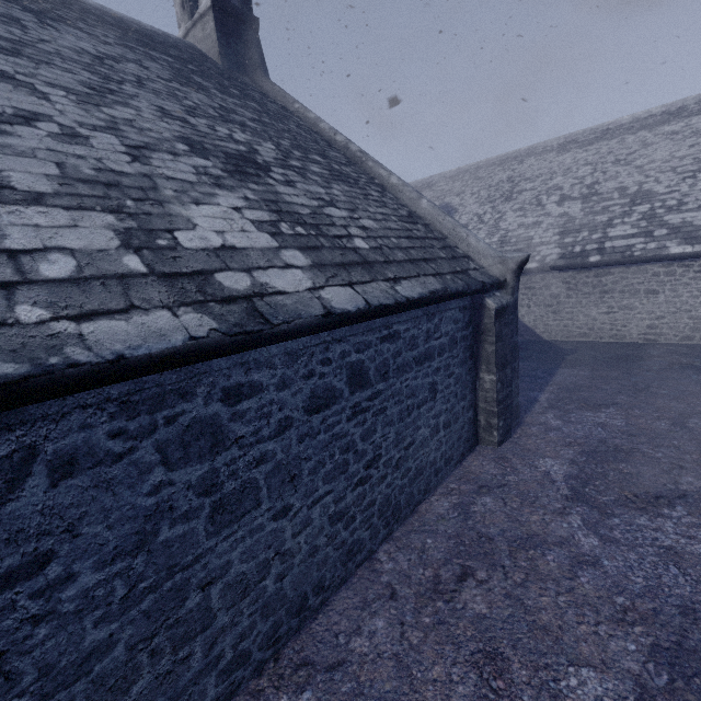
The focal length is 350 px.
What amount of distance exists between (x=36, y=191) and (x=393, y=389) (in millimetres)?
3669

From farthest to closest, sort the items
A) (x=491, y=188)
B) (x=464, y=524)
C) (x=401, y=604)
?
(x=491, y=188)
(x=464, y=524)
(x=401, y=604)

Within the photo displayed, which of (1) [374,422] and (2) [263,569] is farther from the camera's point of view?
(1) [374,422]

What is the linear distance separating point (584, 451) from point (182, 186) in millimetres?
6837

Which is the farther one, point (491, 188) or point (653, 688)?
point (491, 188)

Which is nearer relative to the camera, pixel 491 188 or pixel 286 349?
pixel 286 349

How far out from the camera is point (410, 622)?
3.25m

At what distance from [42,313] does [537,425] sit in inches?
294

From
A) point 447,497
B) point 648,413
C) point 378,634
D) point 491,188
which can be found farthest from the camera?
point 491,188

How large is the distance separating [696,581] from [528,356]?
30.2ft

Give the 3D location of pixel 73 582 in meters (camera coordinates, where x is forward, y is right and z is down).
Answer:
(1.98, -1.56, 1.31)

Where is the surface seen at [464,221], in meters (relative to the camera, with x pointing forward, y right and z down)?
(17.72, 5.79, -6.51)

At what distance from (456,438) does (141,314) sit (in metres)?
4.87

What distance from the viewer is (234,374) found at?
2660 millimetres

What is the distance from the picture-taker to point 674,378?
28.0 feet

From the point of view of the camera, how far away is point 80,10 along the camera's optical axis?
6270 millimetres

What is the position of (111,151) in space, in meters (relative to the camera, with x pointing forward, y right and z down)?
(3.38, -2.31, -1.92)

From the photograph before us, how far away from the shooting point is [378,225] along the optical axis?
17.7 feet

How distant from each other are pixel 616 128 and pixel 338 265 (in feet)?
64.0

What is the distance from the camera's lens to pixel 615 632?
9.77ft

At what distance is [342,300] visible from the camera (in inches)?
132

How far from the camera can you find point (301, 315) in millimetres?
2902

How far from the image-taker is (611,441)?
19.6 feet
